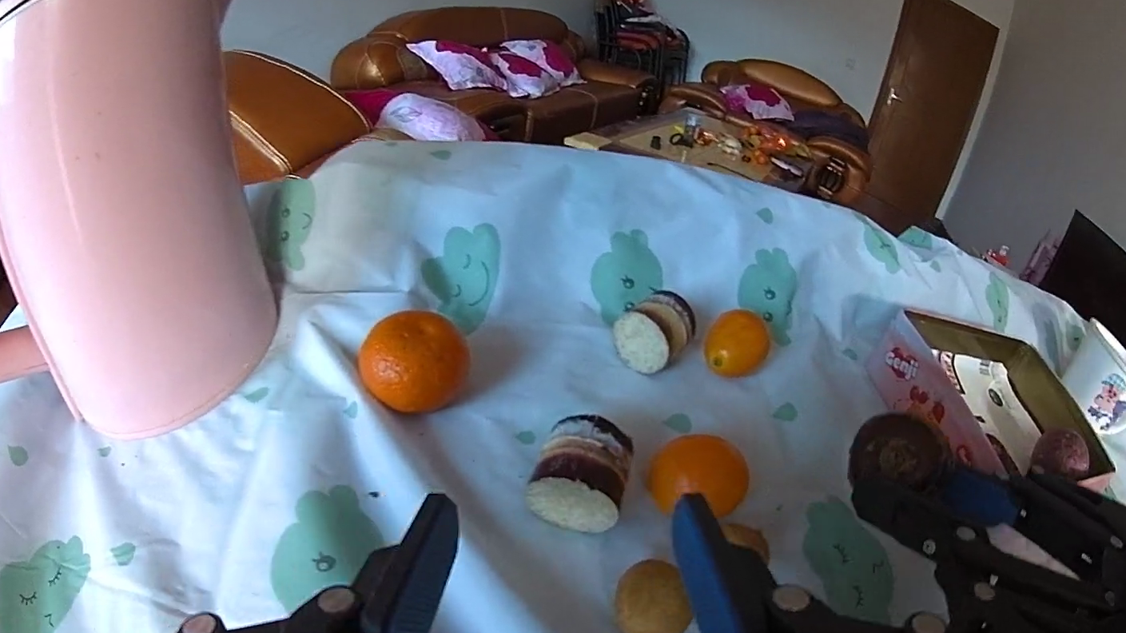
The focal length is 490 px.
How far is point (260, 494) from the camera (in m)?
0.158
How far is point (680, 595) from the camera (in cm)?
13.9
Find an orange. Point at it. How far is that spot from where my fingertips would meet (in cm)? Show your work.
Where the fingertips would meet: pixel (563, 509), depth ≈ 13.1 cm
Orange: pixel (411, 359), depth ≈ 18.6 cm
Ahead = object depth - fingertip depth = 18.6 - 13.1 = 5.5 cm
Right of the fingertips ≈ -6.0 cm
Down from the fingertips ≈ -4.4 cm
Distance = sqrt(ahead^2 + right^2 + down^2) = sqrt(5.5^2 + (-6.0)^2 + (-4.4)^2) = 9.3 cm
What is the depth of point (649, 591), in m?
0.139
